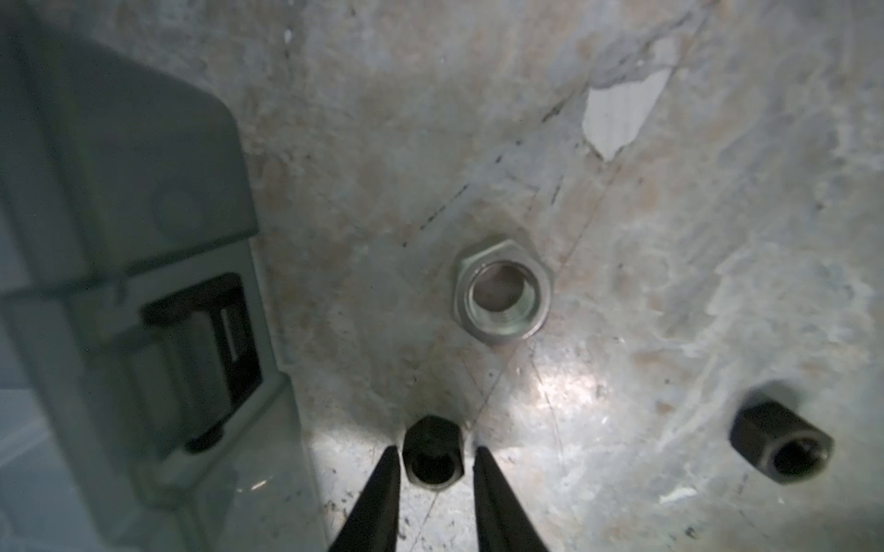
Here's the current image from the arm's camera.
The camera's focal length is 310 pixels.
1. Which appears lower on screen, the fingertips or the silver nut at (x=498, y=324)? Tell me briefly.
The fingertips are lower in the picture.
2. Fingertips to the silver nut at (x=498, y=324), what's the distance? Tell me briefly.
Close to 4.7 cm.
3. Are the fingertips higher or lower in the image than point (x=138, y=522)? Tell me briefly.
The fingertips are higher in the image.
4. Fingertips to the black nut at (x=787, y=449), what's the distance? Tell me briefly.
Close to 10.1 cm.
